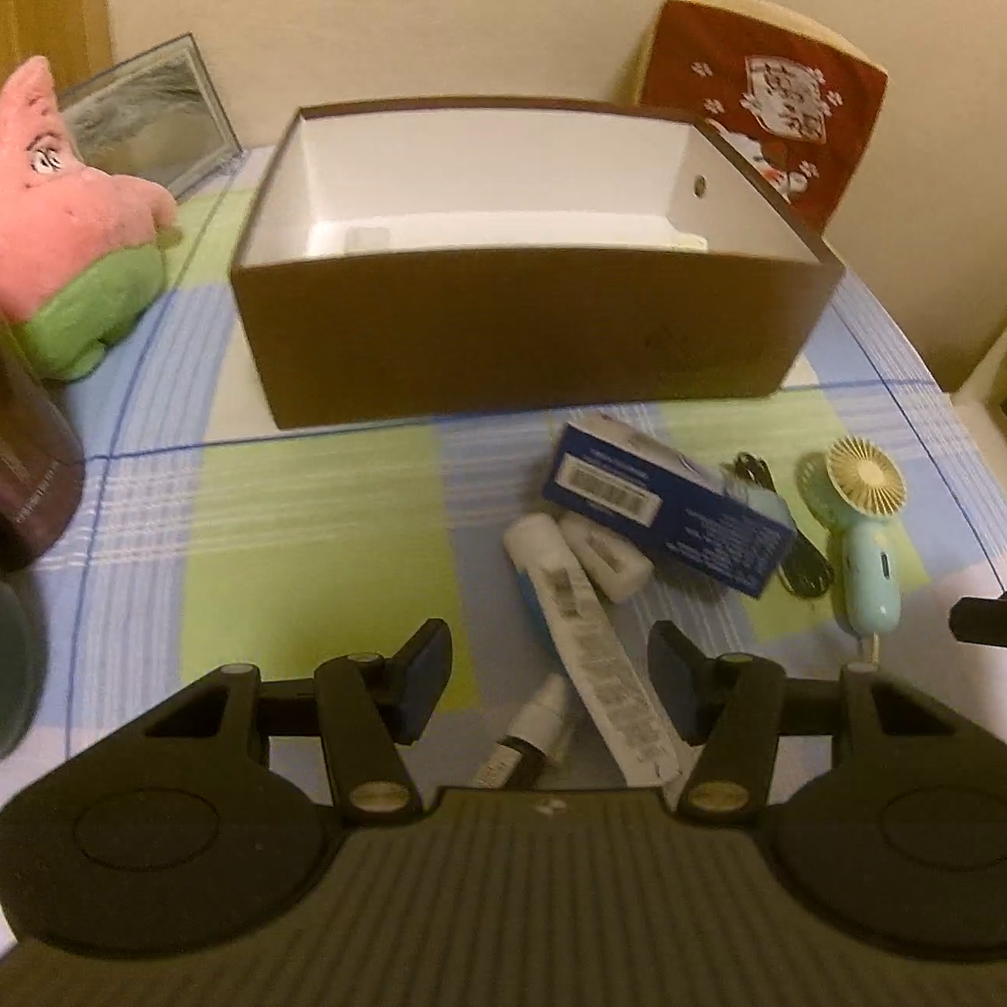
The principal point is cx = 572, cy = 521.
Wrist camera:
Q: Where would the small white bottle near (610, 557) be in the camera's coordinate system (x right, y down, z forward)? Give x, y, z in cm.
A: (2.9, 3.2, 28.1)
